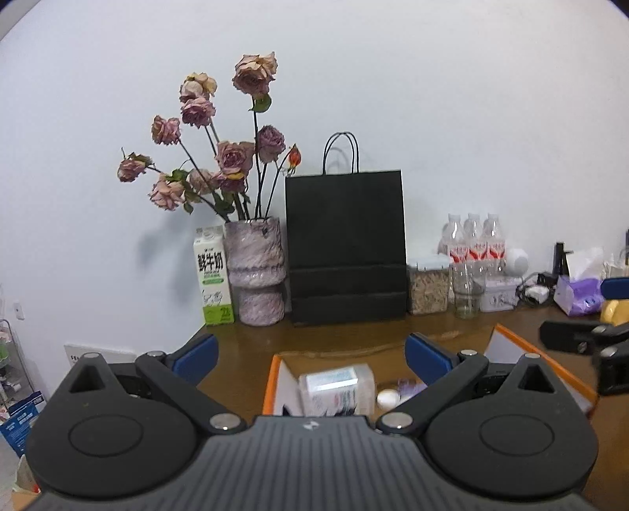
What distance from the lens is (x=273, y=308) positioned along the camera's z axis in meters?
0.669

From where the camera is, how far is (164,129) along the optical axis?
501 millimetres

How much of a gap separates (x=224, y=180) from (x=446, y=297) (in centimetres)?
54.4

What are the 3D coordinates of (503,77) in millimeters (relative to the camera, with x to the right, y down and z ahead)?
(578, -562, 613)

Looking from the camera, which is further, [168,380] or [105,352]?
[105,352]

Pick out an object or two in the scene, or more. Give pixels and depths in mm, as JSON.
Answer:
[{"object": "black paper bag", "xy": [346, 247], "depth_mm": 626}, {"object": "milk carton", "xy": [212, 275], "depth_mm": 665}, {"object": "blue-white label", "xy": [337, 387], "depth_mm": 302}]

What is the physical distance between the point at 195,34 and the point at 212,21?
0.212ft

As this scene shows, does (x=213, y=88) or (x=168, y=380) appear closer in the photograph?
(x=168, y=380)

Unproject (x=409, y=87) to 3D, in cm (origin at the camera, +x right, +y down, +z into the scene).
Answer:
(25.7, -46.7, 64.9)

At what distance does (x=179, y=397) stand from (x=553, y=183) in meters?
1.023

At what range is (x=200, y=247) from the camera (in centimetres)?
65.2

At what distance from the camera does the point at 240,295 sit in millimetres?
674

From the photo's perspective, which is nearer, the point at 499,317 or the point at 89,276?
the point at 499,317

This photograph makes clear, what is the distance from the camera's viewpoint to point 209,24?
2.087 ft

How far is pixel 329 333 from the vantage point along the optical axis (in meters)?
0.606

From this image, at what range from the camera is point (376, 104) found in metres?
0.665

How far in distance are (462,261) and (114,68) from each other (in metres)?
1.242

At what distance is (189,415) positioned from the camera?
0.200 ft
